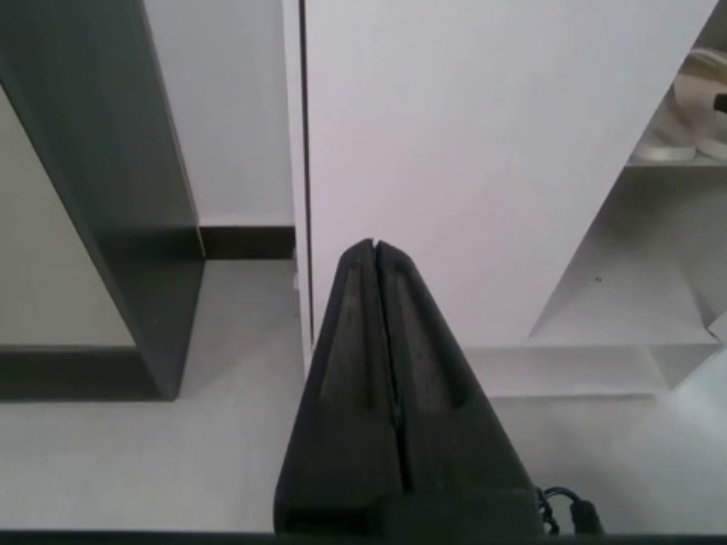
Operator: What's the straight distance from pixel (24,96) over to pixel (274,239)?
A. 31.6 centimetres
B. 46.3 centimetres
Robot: B
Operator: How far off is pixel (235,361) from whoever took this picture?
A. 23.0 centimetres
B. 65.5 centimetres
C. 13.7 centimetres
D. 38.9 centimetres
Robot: B
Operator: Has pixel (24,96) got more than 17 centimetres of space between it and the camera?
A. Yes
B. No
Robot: A
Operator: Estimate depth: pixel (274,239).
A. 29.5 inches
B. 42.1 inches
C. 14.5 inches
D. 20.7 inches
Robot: A
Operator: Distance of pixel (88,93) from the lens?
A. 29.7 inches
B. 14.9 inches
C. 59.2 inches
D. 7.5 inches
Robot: B
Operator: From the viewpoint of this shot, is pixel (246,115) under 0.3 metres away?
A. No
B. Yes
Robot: A
